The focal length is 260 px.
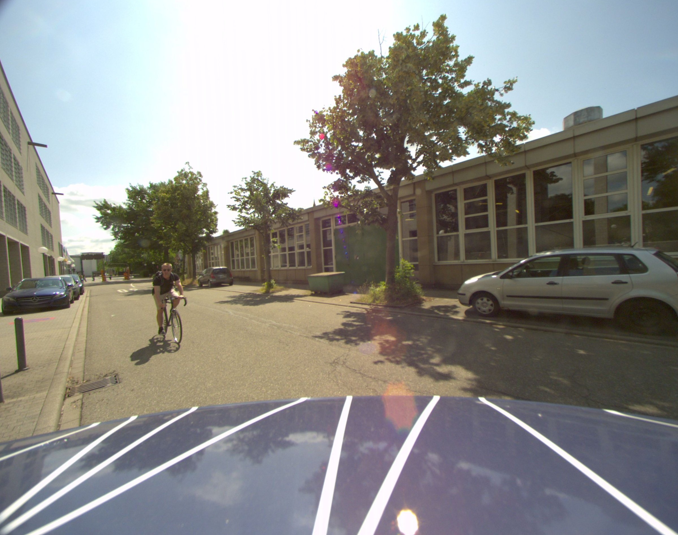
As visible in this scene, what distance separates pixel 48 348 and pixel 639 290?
11.7 m

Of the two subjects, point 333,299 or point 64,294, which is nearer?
point 333,299

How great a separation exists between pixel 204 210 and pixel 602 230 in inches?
1053

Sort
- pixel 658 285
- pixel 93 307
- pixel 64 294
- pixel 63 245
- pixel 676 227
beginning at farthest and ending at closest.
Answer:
pixel 63 245, pixel 93 307, pixel 64 294, pixel 676 227, pixel 658 285

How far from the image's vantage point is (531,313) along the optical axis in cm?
511

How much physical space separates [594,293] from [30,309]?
1843cm

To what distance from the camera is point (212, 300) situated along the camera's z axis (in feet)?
42.5

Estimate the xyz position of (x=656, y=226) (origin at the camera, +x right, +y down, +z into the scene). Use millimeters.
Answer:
(8284, -1066, 6364)

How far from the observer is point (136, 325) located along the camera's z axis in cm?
817

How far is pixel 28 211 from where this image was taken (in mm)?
28941

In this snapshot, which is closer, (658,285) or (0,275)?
(658,285)

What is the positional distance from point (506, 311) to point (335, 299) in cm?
672

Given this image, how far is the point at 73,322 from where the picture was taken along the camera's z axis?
919cm

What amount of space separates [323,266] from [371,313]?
29.8 ft

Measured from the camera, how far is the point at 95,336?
282 inches

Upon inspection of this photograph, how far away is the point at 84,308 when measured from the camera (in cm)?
1316

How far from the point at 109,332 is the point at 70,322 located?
3.43 metres

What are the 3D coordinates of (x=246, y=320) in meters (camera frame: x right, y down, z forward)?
(-2.74, 1.59, 7.85)

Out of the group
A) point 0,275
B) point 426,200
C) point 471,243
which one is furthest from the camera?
point 0,275

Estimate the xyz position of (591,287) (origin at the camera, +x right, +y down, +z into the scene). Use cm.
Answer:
(450, 36, 438)

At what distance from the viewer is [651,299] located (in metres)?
3.88

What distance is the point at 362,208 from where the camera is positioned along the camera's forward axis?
9883 millimetres

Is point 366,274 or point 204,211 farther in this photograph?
point 204,211
